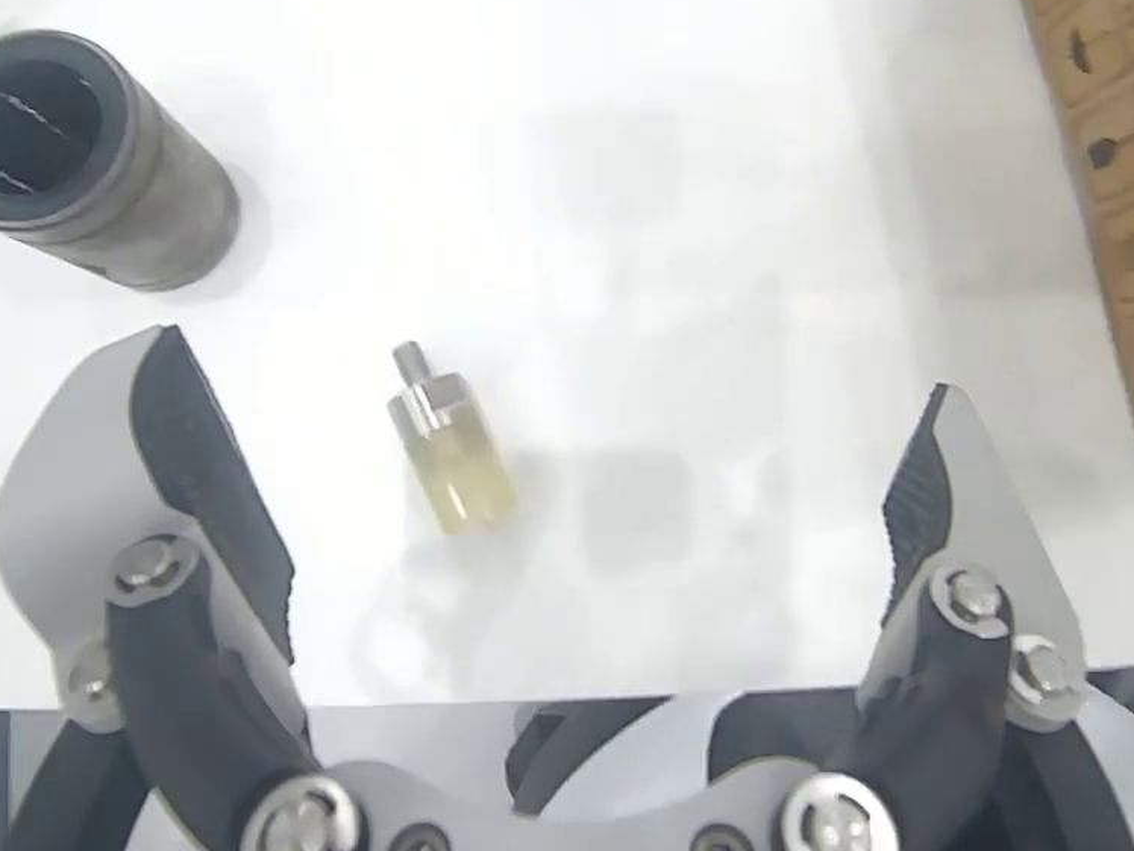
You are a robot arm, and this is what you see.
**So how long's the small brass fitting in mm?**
approximately 62 millimeters

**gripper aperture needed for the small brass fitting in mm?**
approximately 25 millimeters

